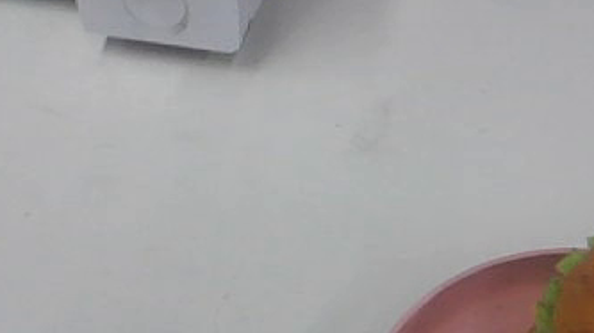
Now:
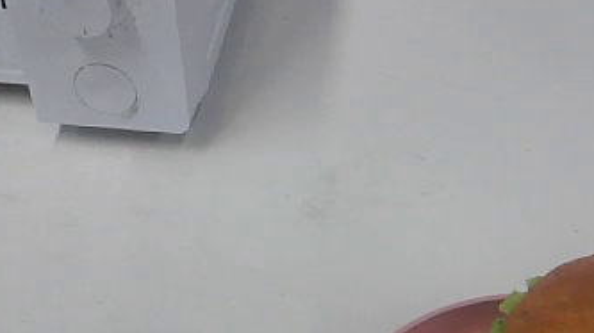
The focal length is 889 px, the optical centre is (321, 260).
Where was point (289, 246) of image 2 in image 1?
[338, 180]
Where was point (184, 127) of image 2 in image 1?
[235, 46]
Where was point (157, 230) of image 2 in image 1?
[202, 155]
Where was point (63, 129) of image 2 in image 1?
[109, 41]
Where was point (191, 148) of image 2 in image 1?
[241, 68]
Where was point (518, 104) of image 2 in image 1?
[591, 35]
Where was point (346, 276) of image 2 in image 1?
[395, 216]
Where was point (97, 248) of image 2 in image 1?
[139, 170]
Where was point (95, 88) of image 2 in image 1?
out of view
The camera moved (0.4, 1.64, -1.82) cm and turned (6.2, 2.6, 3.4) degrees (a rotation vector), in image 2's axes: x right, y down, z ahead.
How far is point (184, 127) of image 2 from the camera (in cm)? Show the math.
Match in image 1: (235, 46)
Lens distortion: small
With the camera's turn undone = (235, 46) rotated by (-6.2, -2.6, -3.4) degrees = (187, 151)
Shift in y = 151 - 127 = 24 px
Pixels from centre = 151 - 260 = -109 px
Depth = (focal length * move down - pixels from centre * move ahead) / shift = (889 * 1.64 - (-109) * (-1.82)) / 24 = (1457.96 - 198.38) / 24 = 1259.58 / 24 = 52.5 cm
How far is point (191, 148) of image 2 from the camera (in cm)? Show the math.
Match in image 1: (241, 68)
Lens distortion: small
With the camera's turn undone = (241, 68) rotated by (-6.2, -2.6, -3.4) degrees = (194, 172)
Shift in y = 172 - 148 = 24 px
Pixels from centre = 172 - 260 = -88 px
Depth = (focal length * move down - pixels from centre * move ahead) / shift = (889 * 1.64 - (-88) * (-1.82)) / 24 = (1457.96 - 160.16) / 24 = 1297.8 / 24 = 54.1 cm
